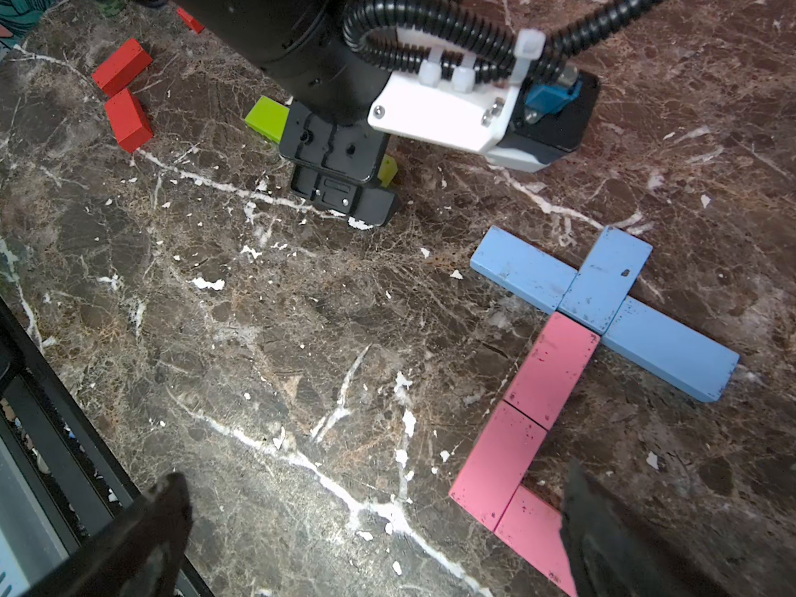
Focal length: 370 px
### If this photo were flipped upside down, would the red block at (131, 58) appear above the pink block at (551, 370)?
no

### To bring the red block at (131, 58) into the middle of the view after focusing on the pink block at (551, 370), should I tell the operator to pan right or left?
left

### If a sheet slid horizontally across the camera's lens and covered the pink block at (551, 370) before the red block at (131, 58), which side did it come in from, left or right?
right

### If the true camera distance of the pink block at (551, 370) were mistakenly recorded as the distance of the red block at (131, 58), would the recorded value for the red block at (131, 58) be too low or too high?
too low

